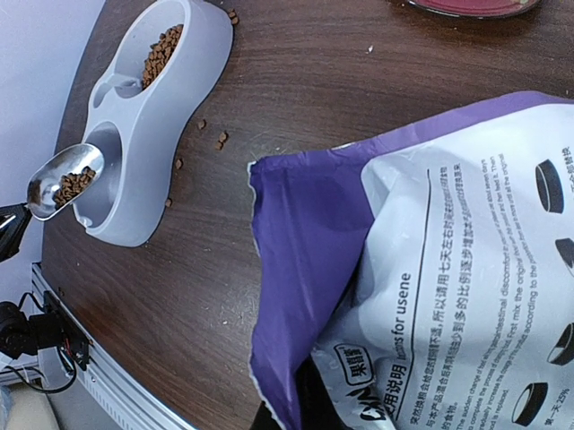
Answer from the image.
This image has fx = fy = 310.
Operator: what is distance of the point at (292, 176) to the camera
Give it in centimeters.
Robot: 12.0 cm.
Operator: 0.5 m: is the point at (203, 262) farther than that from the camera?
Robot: No.
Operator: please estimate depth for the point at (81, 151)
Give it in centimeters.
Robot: 27.9 cm.
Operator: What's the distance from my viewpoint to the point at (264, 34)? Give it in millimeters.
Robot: 261 mm.
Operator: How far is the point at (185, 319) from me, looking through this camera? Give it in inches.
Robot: 11.2 in.
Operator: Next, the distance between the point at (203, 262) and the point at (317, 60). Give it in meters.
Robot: 0.209 m.
